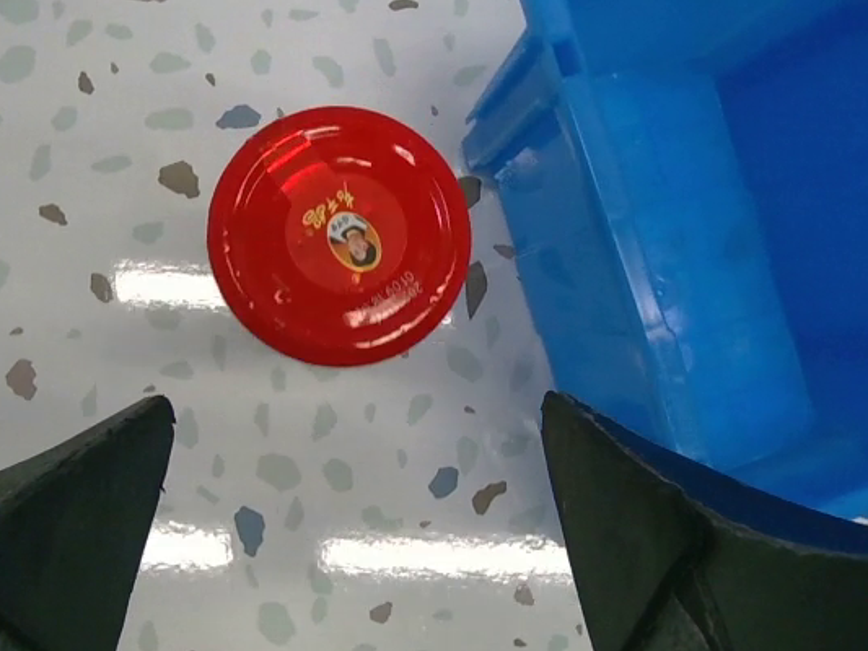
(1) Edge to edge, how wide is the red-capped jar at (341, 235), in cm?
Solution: 6.5
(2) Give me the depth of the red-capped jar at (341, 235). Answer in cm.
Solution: 15.6
